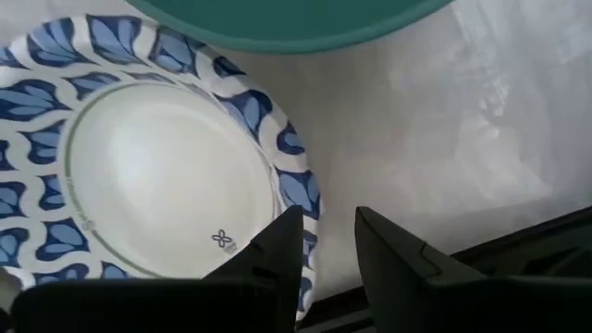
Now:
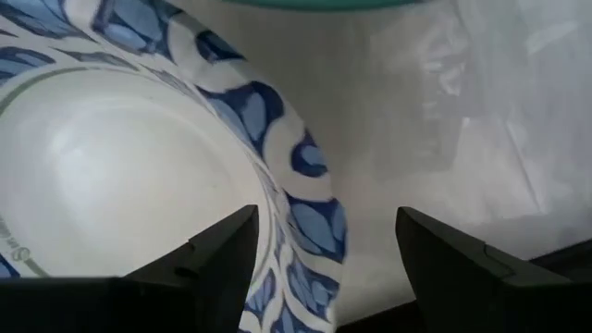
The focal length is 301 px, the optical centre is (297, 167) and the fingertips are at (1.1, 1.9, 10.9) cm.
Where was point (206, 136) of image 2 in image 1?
[222, 131]
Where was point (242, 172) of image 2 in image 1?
[249, 159]
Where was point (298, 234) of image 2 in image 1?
[286, 199]
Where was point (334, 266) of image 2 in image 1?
[311, 222]
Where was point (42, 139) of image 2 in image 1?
[107, 136]
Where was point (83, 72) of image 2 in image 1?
[138, 86]
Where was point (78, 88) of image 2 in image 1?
[132, 97]
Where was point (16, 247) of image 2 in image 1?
[85, 219]
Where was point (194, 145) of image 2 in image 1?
[213, 138]
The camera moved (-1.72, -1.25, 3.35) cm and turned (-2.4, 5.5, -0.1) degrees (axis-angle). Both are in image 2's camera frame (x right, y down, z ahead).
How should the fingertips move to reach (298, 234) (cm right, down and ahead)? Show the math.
In image 1: (286, 199)
Lens distortion: small
With the camera's turn undone = (286, 199) rotated by (2.4, -5.5, 0.1) degrees = (257, 186)
Parallax in y = 186 − 234 = -48 px
Pixels from centre = 186 − 167 = 19 px
Depth = (focal length × move down − pixels from centre × move ahead) ÷ parallax = (301 × (-1.25) − 19 × 3.35) ÷ (-48) = (-376.25 − 63.65) ÷ (-48) = -439.9 ÷ (-48) = 9.2 cm
Right of the camera = (x − centre x) × depth ÷ focal length = (298 − 297) × 9.2 ÷ 301 = 0.0 cm
Down from the camera = (y − centre y) × depth ÷ focal length = (234 − 167) × 9.2 ÷ 301 = 2.0 cm
Offset = (right, down, depth) − fingertips = (0.0, 2.0, 9.2) − (1.1, 1.9, 10.9) = (-1.1, 0.1, -1.7) cm
Between the fingers? yes
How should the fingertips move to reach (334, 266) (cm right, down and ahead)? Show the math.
In image 1: (311, 222)
Lens distortion: small
With the camera's turn undone = (311, 222) rotated by (2.4, -5.5, 0.1) degrees = (282, 209)
Parallax in y = 209 − 266 = -57 px
Pixels from centre = 209 − 167 = 42 px
Depth = (focal length × move down − pixels from centre × move ahead) ÷ parallax = (301 × (-1.25) − 42 × 3.35) ÷ (-57) = (-376.25 − 140.7) ÷ (-57) = -516.95 ÷ (-57) = 9.1 cm
Right of the camera = (x − centre x) × depth ÷ focal length = (334 − 297) × 9.1 ÷ 301 = 1.1 cm
Down from the camera = (y − centre y) × depth ÷ focal length = (266 − 167) × 9.1 ÷ 301 = 3.0 cm
Offset = (right, down, depth) − fingertips = (1.1, 3.0, 9.1) − (1.1, 1.9, 10.9) = (0.0, 1.1, -1.8) cm
Between the fingers? yes
